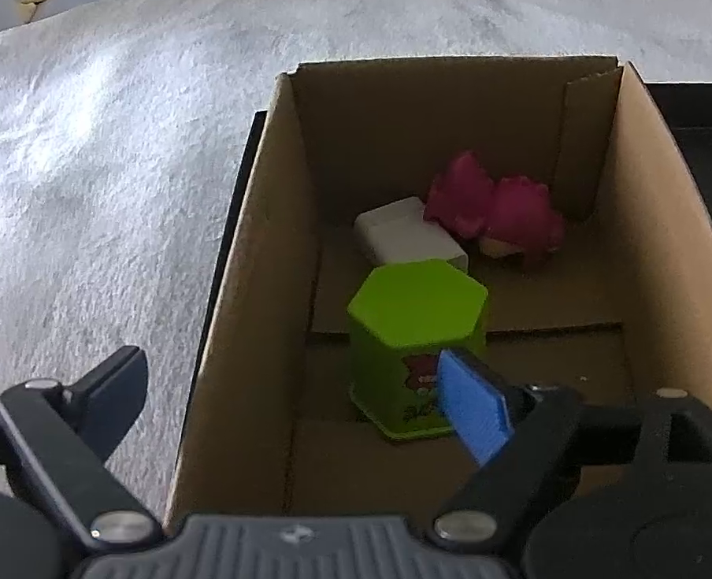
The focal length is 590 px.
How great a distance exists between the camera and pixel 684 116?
0.998ft

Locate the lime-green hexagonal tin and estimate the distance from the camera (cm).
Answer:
[416, 329], 18.4 cm

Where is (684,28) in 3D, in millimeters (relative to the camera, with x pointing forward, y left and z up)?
(395, -279, 202)

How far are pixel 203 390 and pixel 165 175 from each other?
0.785ft

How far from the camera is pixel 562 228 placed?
24.0 centimetres

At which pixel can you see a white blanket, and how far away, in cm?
(26,164), 38.0 cm

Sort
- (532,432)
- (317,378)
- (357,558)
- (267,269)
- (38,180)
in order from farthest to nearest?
(38,180), (317,378), (267,269), (532,432), (357,558)

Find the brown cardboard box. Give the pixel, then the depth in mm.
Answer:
(687, 258), 165 mm

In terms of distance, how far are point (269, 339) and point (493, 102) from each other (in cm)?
12.9

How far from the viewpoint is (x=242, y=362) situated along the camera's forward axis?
0.160 meters

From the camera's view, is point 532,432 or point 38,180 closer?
point 532,432

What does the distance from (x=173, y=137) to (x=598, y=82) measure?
27.7cm

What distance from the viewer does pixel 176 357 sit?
0.251 m

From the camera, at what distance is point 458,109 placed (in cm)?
22.8

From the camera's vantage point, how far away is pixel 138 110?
41.3 cm

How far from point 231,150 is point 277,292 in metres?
0.184

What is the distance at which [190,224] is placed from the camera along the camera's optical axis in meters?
0.309

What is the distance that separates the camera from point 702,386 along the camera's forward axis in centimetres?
15.3

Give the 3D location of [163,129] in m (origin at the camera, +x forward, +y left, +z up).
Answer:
(0.384, 0.134, 0.111)

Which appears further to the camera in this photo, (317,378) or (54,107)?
(54,107)
